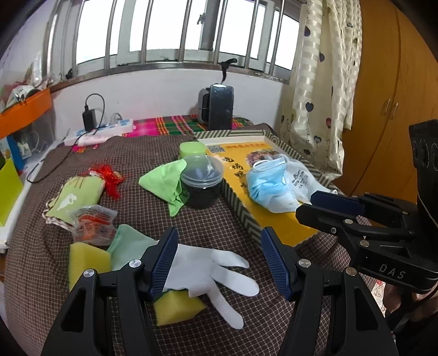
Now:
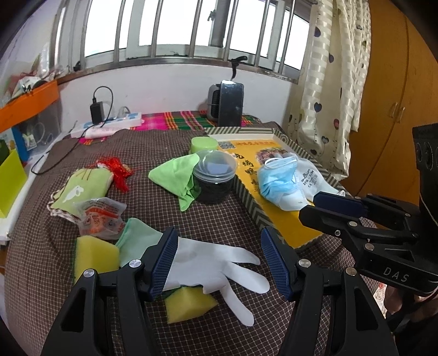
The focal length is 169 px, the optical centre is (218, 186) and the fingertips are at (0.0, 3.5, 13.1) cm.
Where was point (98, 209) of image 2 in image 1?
[90, 217]
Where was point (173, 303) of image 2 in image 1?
[161, 307]
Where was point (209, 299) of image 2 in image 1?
[197, 303]
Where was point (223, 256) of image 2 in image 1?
[212, 260]
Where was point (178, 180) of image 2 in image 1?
[167, 186]
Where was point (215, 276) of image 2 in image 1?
[203, 280]
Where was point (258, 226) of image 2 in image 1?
[247, 229]
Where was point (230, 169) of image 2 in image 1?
[218, 173]
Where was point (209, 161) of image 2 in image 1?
[196, 166]
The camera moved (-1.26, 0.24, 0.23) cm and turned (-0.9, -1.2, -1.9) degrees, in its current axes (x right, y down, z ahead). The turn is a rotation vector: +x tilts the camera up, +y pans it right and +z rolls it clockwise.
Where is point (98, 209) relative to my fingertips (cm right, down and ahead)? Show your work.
Match in image 1: (90, 217)
Lens distortion: too large to triangulate
Depth: about 17.9 cm
Right of the camera: about -15.7 cm
Down from the camera: about 3.1 cm
Offset = (right, down, depth) - fingertips = (-15.7, 3.1, 17.9) - (0.0, 3.5, 13.1) = (-15.7, -0.4, 4.8) cm
Between the fingers? no
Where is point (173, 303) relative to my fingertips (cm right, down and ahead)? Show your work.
Match in image 1: (161, 307)
Lens distortion: too large to triangulate
Depth: about 12.1 cm
Right of the camera: about -4.1 cm
Down from the camera: about 10.6 cm
Offset = (right, down, depth) - fingertips = (-4.1, 10.6, 12.1) - (0.0, 3.5, 13.1) = (-4.1, 7.1, -1.0) cm
Between the fingers? no
